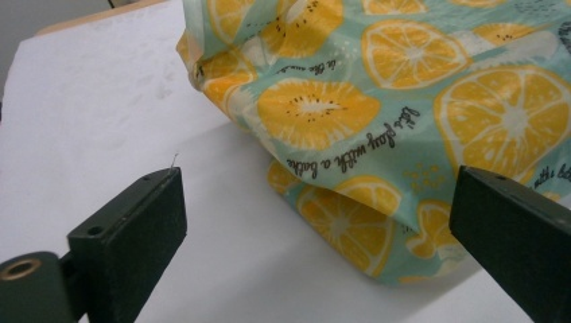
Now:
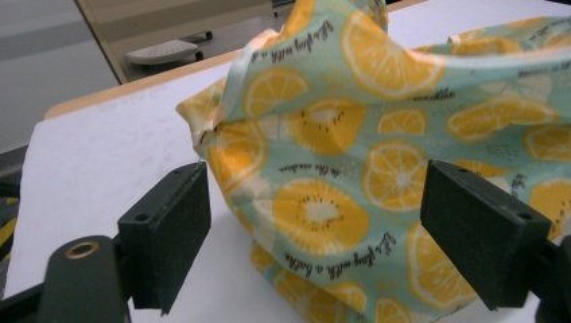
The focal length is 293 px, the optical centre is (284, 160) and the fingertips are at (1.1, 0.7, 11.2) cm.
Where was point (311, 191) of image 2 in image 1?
[305, 91]
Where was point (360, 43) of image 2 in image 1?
out of view
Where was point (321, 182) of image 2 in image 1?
[317, 82]
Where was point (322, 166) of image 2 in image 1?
[317, 65]
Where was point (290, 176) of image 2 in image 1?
[277, 78]
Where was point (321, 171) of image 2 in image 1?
[317, 71]
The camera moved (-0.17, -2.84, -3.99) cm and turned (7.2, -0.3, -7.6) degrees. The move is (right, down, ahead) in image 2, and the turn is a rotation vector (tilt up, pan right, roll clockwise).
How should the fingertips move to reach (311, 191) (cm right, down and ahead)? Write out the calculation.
In image 1: (305, 91)
Lens distortion: small
With the camera's turn undone = (305, 91) rotated by (-7.2, 0.3, 7.6) degrees = (312, 132)
Shift in y = 132 - 191 = -59 px
Pixels from centre = 132 - 160 = -28 px
Depth = (focal length * move down - pixels from centre * move ahead) / shift = (293 * (-2.84) - (-28) * (-3.99)) / (-59) = (-832.12 - 111.72) / (-59) = -943.84 / (-59) = 16.0 cm
Right of the camera = (x - centre x) * depth / focal length = (311 - 284) * 16.0 / 293 = 1.5 cm
Down from the camera = (y - centre y) * depth / focal length = (191 - 160) * 16.0 / 293 = 1.7 cm
From the fingertips = (right, down, depth) - fingertips = (1.5, 1.7, 16.0) - (1.1, 0.7, 11.2) = (0.4, 1.0, 4.8) cm
If I closed now, would that point be between the fingertips? no
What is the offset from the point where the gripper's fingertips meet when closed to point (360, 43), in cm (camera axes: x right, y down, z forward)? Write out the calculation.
In image 1: out of view, so can't triangulate
Depth by eye ~ 15.5 cm
Right of the camera = (x - centre x) * depth / focal length = (360 - 284) * 15.5 / 293 = 4.0 cm
Down from the camera = (y - centre y) * depth / focal length = (43 - 160) * 15.5 / 293 = -6.2 cm
From the fingertips = (right, down, depth) - fingertips = (4.0, -6.2, 15.5) - (1.1, 0.7, 11.2) = (2.9, -6.9, 4.3) cm
If I closed now, would that point be between the fingertips? no
